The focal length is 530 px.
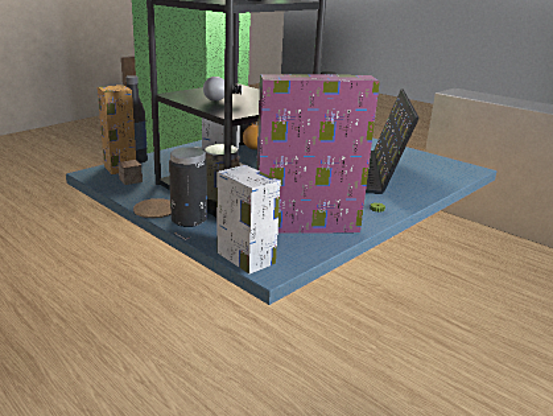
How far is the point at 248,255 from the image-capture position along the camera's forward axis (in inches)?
36.49

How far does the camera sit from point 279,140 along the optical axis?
1.010 meters

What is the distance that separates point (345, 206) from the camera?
1.086 metres

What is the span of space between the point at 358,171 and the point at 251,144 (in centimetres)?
55.8

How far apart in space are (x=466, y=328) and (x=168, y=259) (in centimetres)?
130.9

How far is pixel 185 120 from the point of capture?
2829 millimetres

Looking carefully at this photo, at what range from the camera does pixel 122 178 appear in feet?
4.262

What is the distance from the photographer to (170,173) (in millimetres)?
1059

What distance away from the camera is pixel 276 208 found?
3.050ft

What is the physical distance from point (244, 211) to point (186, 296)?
4.552 feet

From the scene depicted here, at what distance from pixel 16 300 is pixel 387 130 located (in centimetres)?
161.4

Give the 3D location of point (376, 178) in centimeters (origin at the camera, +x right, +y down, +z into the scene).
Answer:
(25.3, -7.4, 137.3)

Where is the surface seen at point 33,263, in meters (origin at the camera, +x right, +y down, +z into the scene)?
(-1.122, 0.256, 2.368)

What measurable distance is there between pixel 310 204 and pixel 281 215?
6.3 centimetres

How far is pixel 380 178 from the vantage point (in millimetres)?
1360

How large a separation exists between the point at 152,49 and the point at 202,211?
0.390 meters

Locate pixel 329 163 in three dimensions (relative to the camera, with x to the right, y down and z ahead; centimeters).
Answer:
(10.1, -8.8, 104.2)

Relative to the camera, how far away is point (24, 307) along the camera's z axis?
2.063m
